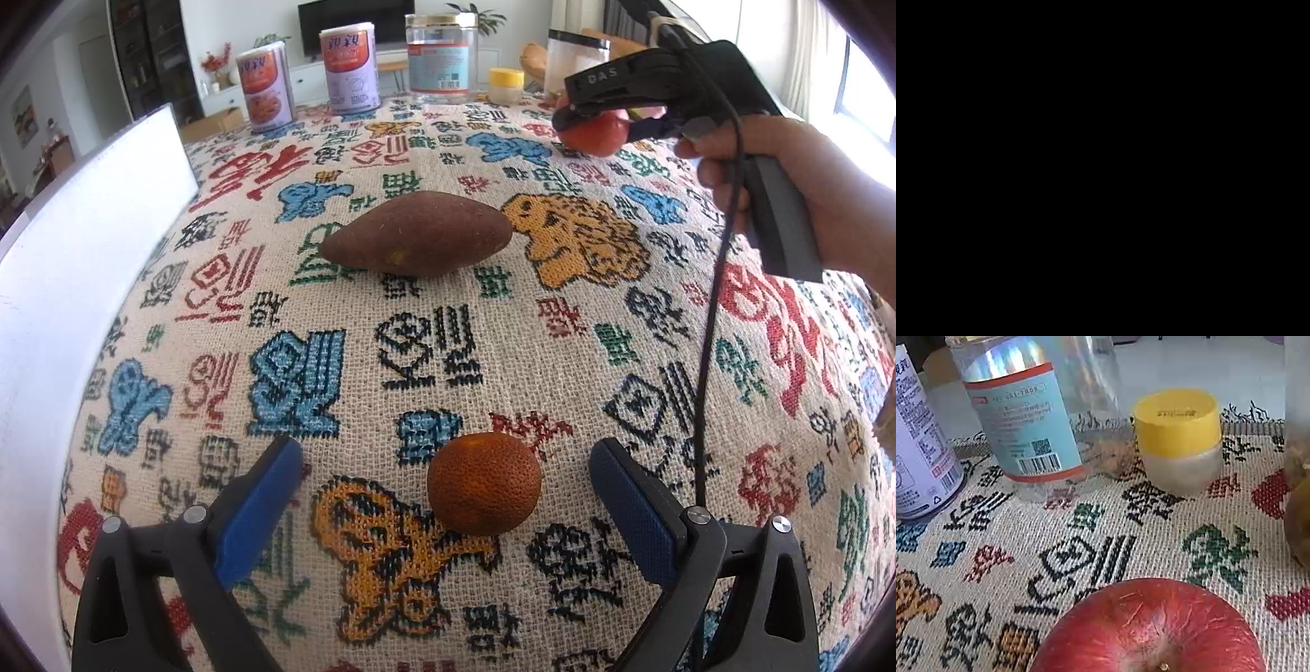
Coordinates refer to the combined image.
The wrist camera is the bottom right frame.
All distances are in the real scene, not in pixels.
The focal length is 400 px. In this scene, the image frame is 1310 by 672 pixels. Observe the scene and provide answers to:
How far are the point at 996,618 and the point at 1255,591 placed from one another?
0.395 ft

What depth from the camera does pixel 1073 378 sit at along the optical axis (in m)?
0.20

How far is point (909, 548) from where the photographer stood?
24.7 centimetres

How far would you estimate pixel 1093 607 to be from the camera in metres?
0.10

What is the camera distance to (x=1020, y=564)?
207 millimetres

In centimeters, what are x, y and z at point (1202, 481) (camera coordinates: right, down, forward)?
(5.3, -1.3, 21.0)

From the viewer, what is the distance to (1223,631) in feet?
0.30

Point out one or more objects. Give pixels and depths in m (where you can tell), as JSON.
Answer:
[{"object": "gold-lidded clear jar", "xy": [1040, 387]}, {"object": "small yellow-lidded jar", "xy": [1179, 439], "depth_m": 0.195}]

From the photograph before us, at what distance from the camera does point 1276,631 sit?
14.1 centimetres

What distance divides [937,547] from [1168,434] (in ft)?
0.51

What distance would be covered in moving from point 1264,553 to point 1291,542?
0.02 m

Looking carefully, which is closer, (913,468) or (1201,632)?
(1201,632)

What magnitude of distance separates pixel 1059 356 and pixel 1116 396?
1.84 inches

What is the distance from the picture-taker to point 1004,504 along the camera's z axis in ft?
0.82

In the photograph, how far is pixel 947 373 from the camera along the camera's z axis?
2605mm

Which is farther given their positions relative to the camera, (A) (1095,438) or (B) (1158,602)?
(A) (1095,438)

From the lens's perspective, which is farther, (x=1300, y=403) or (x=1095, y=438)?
(x=1095, y=438)

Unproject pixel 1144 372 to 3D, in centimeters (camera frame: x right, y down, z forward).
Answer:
(18.3, -63.4, 182.4)
